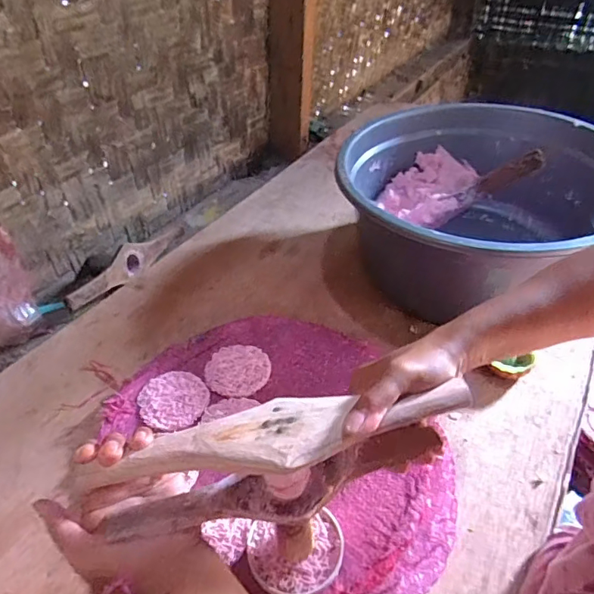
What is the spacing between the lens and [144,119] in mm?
905

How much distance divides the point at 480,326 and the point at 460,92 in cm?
207.7

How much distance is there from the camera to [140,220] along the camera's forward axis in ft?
3.234

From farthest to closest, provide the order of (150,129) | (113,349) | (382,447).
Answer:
(150,129) > (113,349) > (382,447)

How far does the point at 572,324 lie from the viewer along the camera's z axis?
0.413 metres

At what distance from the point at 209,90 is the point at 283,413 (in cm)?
86.0

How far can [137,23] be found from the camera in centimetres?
81.9

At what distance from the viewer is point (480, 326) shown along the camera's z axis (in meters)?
0.397

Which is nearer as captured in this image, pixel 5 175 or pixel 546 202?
pixel 5 175

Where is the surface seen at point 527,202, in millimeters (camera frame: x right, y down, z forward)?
(405, -167, 850)

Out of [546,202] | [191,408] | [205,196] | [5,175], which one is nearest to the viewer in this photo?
[191,408]

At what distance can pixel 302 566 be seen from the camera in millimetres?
431

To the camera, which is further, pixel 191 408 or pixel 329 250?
pixel 329 250

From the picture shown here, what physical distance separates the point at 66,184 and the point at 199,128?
0.330 meters

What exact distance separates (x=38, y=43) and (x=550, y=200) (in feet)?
2.768

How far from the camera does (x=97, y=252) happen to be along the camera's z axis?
0.914 metres

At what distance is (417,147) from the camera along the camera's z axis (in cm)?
85.8

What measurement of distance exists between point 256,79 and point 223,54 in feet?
0.448

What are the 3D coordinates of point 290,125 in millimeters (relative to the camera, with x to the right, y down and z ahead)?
(-17, -437, 1236)

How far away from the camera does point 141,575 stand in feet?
1.170

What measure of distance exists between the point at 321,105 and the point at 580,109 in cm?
142.7

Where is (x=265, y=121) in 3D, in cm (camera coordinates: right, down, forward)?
(-7.8, -43.8, 120.8)

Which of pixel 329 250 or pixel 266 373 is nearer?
pixel 266 373
